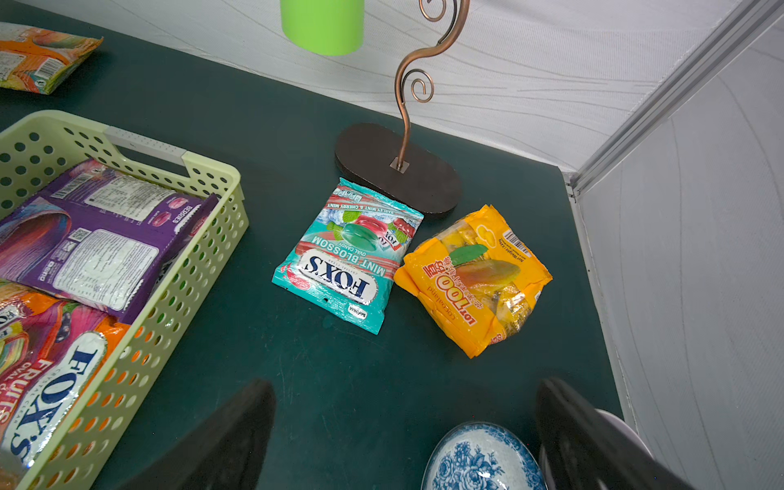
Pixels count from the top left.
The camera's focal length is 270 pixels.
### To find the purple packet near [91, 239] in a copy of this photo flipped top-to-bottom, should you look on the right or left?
Left.

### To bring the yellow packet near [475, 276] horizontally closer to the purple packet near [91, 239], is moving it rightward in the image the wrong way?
Yes.

